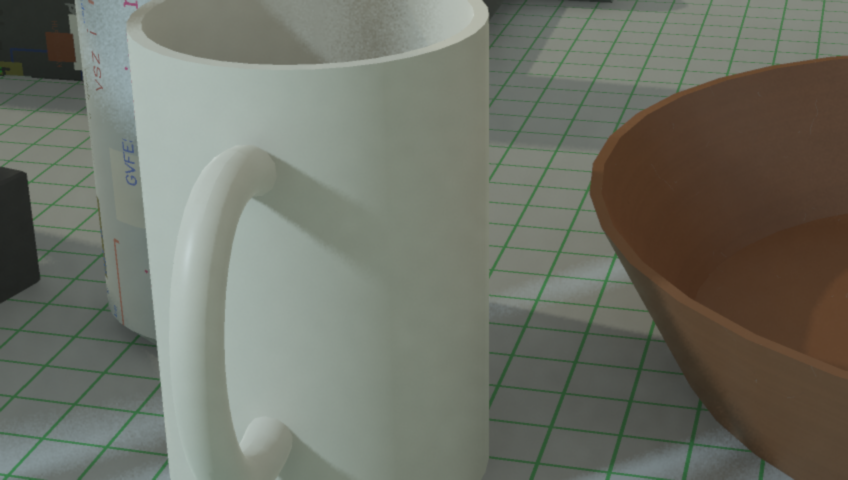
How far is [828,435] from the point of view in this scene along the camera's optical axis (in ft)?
1.052

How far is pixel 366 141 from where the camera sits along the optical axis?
295 millimetres

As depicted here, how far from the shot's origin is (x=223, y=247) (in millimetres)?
273

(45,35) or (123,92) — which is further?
(45,35)

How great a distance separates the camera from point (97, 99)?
387 millimetres

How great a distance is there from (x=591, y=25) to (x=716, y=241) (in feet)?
0.831

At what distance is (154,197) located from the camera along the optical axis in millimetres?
316

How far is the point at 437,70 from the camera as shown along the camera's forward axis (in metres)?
0.298

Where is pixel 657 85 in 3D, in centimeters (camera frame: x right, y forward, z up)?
(9.0, 60.4, 6.0)

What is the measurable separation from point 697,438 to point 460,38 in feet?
0.395

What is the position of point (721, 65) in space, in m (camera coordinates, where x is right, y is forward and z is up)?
(0.119, 0.626, 0.070)

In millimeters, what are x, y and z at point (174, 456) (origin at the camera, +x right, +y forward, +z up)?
(-55, 344, -48)

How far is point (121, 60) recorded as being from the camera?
1.229 ft

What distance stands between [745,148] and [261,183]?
21.7 cm

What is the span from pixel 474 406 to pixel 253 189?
8.3 cm

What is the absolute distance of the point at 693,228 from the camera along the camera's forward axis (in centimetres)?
43.9

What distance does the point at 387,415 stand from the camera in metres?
0.320

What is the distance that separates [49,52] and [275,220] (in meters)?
0.349

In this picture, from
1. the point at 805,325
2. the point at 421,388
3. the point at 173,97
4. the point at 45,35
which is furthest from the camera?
the point at 45,35

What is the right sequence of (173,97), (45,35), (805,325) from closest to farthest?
(173,97) → (805,325) → (45,35)

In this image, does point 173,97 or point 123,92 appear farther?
point 123,92

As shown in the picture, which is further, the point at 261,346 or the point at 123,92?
the point at 123,92

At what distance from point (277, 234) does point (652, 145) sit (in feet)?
0.542
